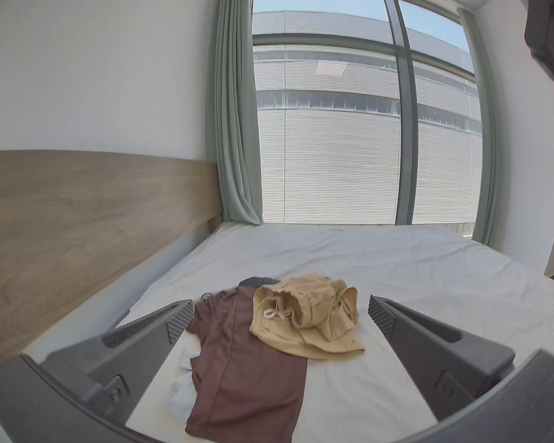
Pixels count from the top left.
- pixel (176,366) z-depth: 0.320 m
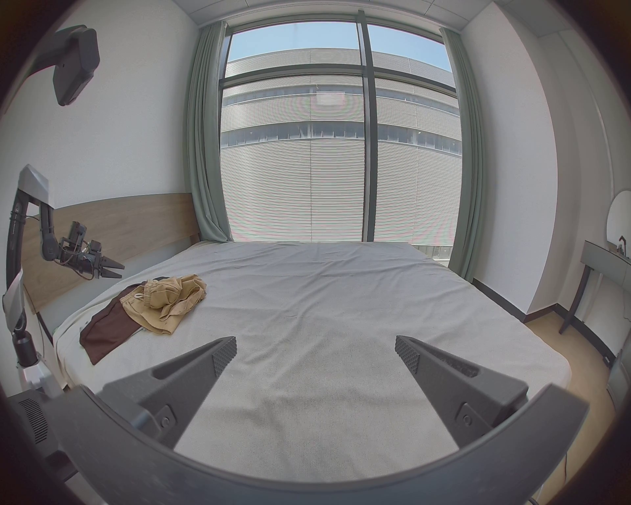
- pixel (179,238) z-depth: 1.208 m
